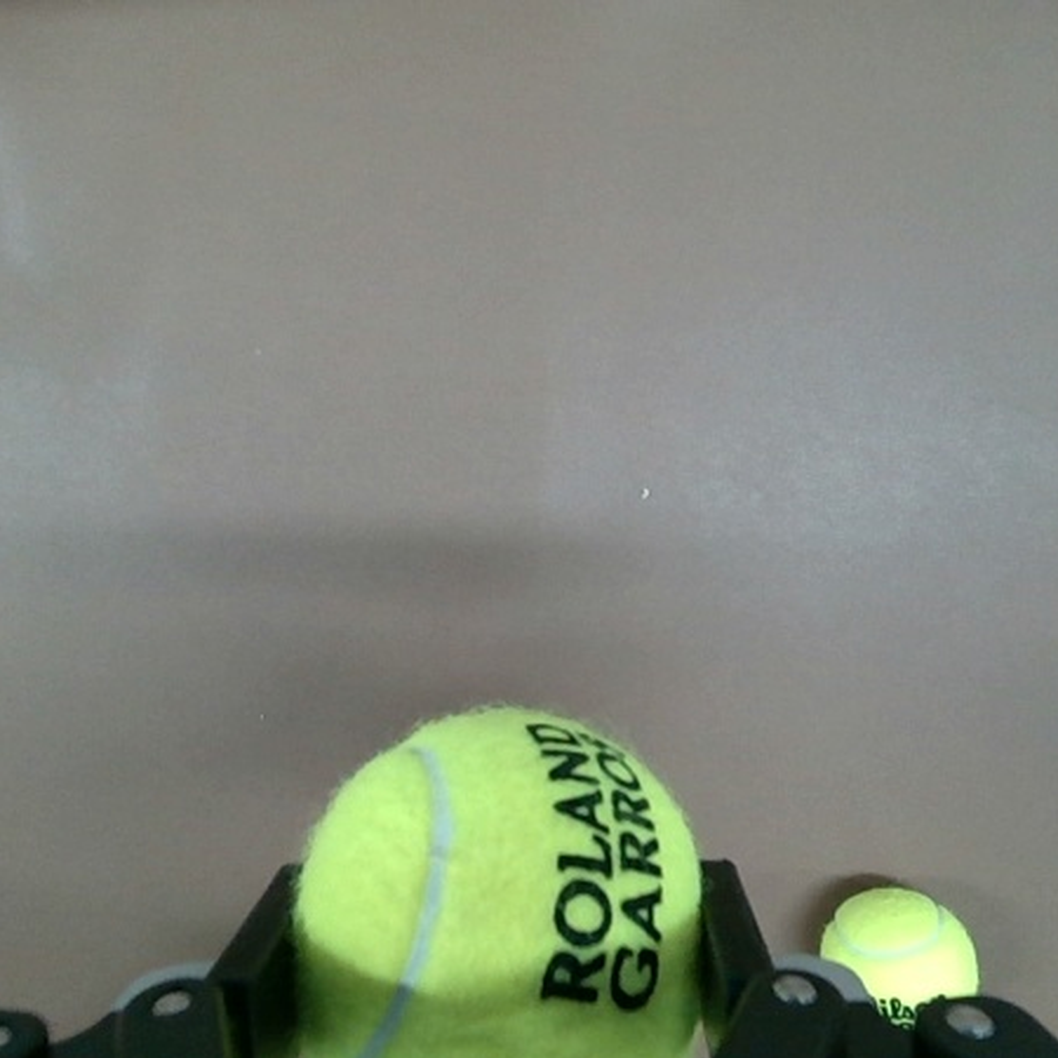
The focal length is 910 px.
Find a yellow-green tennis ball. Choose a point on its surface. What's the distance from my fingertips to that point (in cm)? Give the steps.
Where the fingertips would meet: at (507, 899), depth ≈ 16.4 cm
Yellow-green tennis ball: at (497, 915), depth ≈ 11.6 cm
Forward = object depth - fingertip depth = 11.6 - 16.4 = -4.8 cm
Right of the fingertips ≈ 0.2 cm
Down from the fingertips ≈ -1.5 cm
Straight-line distance = √(forward² + right² + down²) = √((-4.8)² + 0.2² + (-1.5)²) = 5.0 cm
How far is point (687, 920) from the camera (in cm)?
13.0
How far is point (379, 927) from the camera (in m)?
0.118
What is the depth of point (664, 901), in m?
0.126
